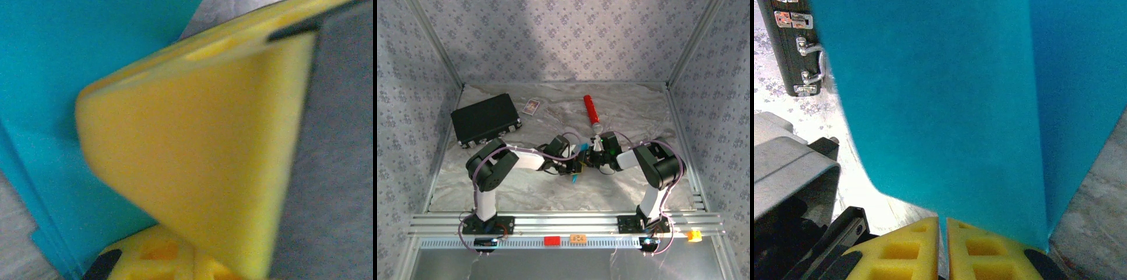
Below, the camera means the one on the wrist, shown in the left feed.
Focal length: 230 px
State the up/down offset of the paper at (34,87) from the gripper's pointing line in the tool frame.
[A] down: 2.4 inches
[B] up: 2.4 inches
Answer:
B
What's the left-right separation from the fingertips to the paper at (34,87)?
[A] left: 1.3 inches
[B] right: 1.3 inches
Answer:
A
